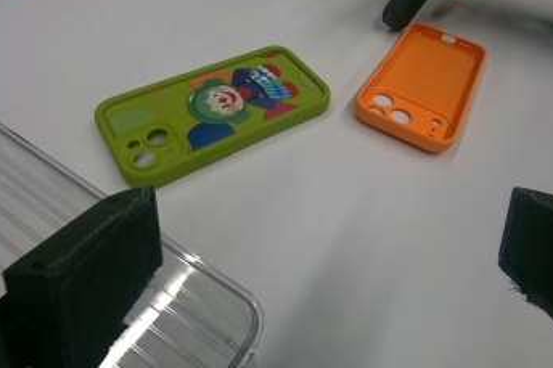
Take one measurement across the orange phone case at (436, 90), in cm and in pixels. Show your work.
True size: about 7.6 cm
Opposite edges: (380, 65), (469, 106)
Size in the image = sqrt((469 - 380)^2 + (106 - 65)^2) = 98 px
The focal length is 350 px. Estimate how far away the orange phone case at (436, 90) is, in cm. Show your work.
Depth = focal length * true size / size in the image = 350 * 7.6 / 98 = 27.1 cm
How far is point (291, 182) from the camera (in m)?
0.220
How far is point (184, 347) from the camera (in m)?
0.157
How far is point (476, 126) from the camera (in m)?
0.270
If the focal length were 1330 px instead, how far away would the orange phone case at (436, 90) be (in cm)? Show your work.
Depth = focal length * true size / size in the image = 1330 * 7.6 / 98 = 103.1 cm
